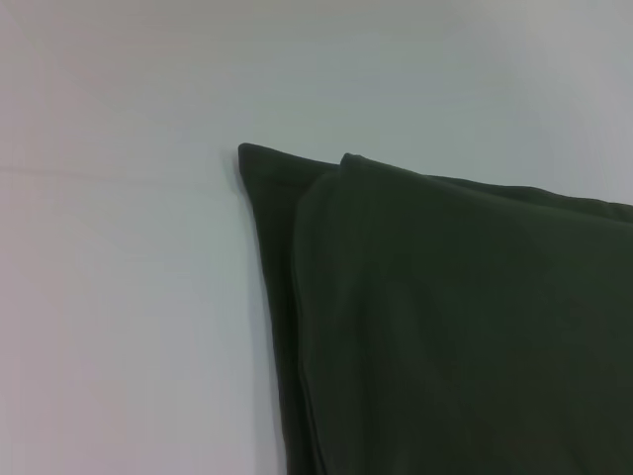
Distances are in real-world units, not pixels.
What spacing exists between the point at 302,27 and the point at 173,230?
0.24m

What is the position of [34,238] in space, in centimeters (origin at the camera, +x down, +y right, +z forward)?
(-0.1, -11.3, 24.9)

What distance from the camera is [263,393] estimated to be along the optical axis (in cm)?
22.9

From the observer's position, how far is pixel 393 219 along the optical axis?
12.62 inches

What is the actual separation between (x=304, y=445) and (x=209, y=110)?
0.20 m

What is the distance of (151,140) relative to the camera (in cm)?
31.4

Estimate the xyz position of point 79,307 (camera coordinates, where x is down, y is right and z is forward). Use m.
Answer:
(0.026, -0.088, 0.232)

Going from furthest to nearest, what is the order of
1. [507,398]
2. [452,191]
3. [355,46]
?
[355,46] → [452,191] → [507,398]

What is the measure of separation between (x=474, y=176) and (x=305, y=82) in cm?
12.6

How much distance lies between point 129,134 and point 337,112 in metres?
0.14

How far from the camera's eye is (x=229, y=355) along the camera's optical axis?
0.774ft

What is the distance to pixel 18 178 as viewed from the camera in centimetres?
26.9

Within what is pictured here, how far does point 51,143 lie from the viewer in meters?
0.29

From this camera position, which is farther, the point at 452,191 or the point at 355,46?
the point at 355,46

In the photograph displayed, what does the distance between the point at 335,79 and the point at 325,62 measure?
21 millimetres

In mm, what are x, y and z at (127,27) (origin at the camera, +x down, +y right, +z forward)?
(-134, -115, 382)

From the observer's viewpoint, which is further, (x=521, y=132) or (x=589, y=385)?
(x=521, y=132)

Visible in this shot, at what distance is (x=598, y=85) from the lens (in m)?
0.55

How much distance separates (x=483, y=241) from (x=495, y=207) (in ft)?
0.11

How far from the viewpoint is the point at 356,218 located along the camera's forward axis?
30.9 cm

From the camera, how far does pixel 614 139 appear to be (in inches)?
18.75

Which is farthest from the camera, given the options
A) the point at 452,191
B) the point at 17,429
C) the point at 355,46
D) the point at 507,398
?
the point at 355,46

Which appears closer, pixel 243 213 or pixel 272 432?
pixel 272 432
